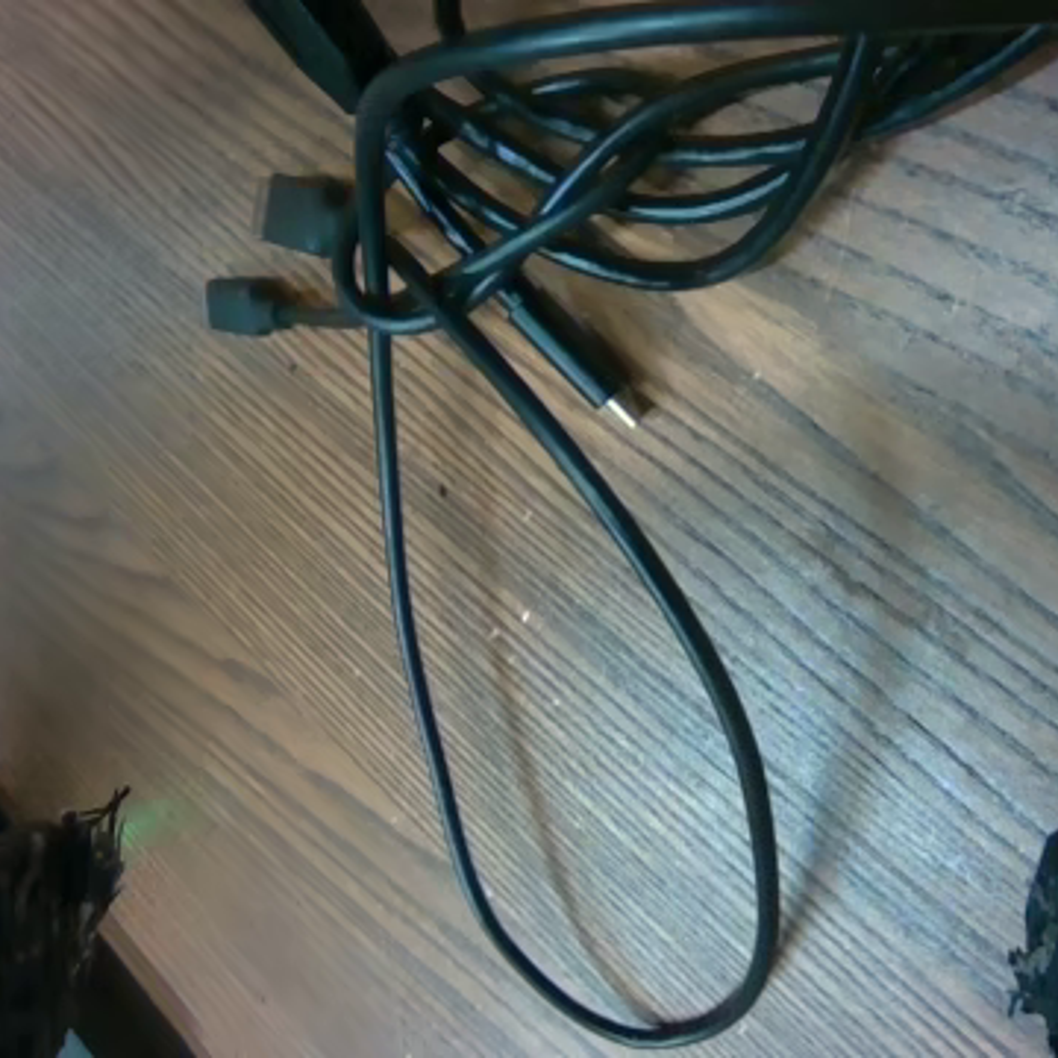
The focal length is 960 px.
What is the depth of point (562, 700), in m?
0.20
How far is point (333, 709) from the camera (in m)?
0.25
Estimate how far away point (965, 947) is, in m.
0.16
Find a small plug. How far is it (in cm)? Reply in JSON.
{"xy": [301, 207], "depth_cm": 19.8}
